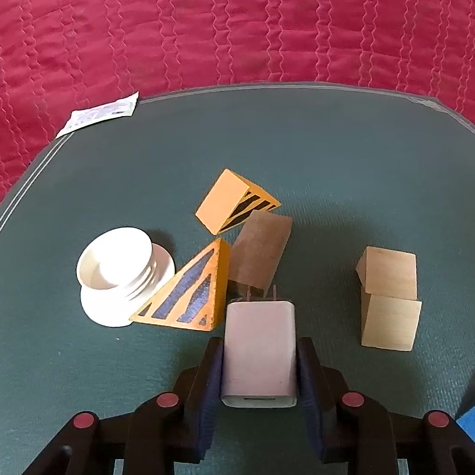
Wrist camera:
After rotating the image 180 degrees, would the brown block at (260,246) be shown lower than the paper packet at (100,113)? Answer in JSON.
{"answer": "no"}

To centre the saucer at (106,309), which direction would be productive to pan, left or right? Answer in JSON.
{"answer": "left"}

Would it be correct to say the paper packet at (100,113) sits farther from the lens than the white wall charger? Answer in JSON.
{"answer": "yes"}

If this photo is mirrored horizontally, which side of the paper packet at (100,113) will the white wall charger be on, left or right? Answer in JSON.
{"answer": "left"}

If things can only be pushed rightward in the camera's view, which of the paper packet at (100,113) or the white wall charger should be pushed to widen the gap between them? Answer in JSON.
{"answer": "the white wall charger"}

